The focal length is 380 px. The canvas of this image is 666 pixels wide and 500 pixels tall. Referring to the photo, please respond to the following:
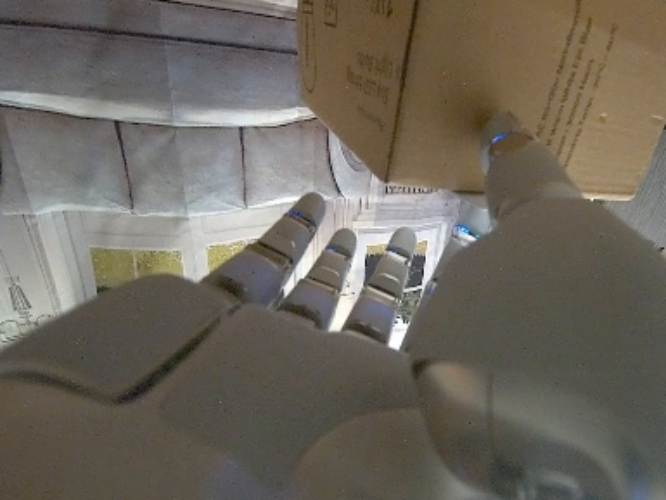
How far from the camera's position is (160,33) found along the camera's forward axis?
65.5 centimetres

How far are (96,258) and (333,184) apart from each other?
1.459 ft

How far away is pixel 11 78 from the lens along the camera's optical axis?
65.6 centimetres

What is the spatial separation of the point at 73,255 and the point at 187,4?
45.2 cm

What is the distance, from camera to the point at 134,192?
2.469 feet

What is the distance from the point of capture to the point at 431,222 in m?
0.930

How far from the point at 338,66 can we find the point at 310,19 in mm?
56

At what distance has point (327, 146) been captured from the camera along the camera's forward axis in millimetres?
798

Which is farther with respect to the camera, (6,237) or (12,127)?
(6,237)

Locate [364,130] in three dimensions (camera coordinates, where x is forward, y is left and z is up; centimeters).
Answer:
(15.5, -1.4, 4.5)

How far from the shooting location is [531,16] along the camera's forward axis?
12.2 centimetres

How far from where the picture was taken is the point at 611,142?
0.519ft

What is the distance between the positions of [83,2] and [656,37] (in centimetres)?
74.1

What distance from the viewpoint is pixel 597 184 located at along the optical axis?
16.8cm

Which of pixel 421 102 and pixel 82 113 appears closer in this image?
pixel 421 102

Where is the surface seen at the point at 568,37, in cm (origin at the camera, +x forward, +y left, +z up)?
(12.9, -8.9, 7.5)

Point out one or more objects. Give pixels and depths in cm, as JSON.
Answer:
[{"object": "box", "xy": [507, 40], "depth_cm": 12.4}]
